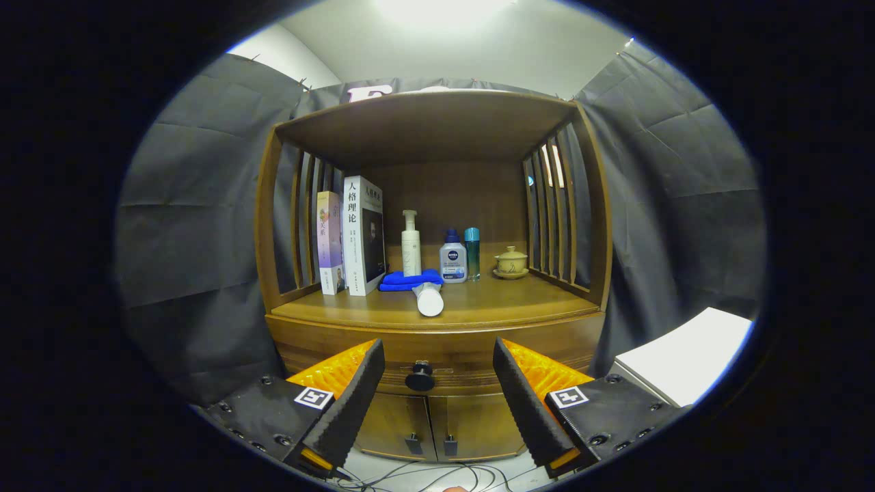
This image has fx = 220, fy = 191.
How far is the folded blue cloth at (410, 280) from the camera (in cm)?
47.5
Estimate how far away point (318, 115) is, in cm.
27.4
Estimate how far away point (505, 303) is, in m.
0.343
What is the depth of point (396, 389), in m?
0.270
